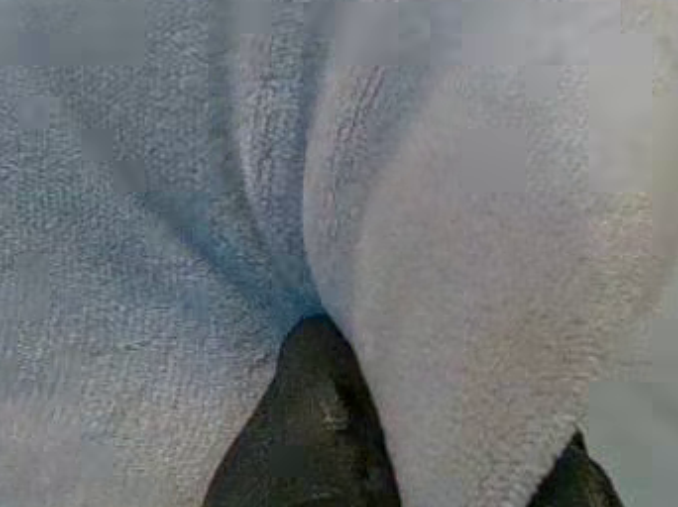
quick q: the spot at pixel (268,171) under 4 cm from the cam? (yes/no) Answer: no
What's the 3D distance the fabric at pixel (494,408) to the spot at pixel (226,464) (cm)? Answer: around 2.4 cm
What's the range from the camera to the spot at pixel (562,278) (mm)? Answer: around 64 mm
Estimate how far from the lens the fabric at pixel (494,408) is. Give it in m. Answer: around 0.064 m
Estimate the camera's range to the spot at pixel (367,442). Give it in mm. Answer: around 66 mm
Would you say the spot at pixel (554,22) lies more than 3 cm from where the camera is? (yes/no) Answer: yes
